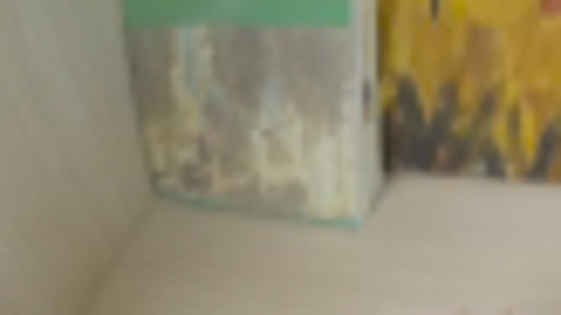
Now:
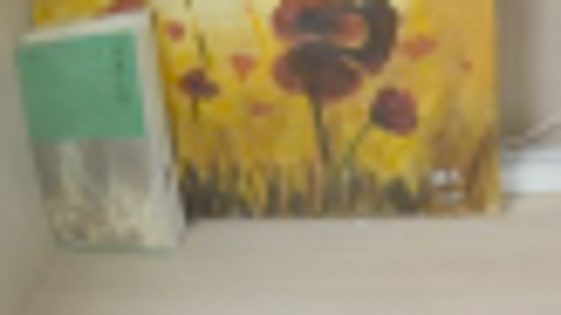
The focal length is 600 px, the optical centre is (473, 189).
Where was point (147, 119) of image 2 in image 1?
out of view
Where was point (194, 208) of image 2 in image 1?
[400, 157]
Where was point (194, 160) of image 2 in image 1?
[418, 78]
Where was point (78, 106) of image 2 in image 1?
out of view
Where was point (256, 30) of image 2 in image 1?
out of view
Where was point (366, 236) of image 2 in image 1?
out of view
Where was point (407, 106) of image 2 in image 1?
out of view
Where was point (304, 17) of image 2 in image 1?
out of view
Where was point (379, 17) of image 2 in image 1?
out of view
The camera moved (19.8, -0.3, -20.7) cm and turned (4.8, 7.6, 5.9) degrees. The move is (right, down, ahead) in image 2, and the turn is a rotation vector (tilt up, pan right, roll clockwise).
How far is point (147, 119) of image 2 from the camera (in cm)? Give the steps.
In image 1: out of view, so can't triangulate
Depth by eye ≈ 51.0 cm
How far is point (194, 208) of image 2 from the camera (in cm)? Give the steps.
In image 1: (400, 157)
Lens distortion: too large to triangulate
Depth by eye ≈ 59.7 cm
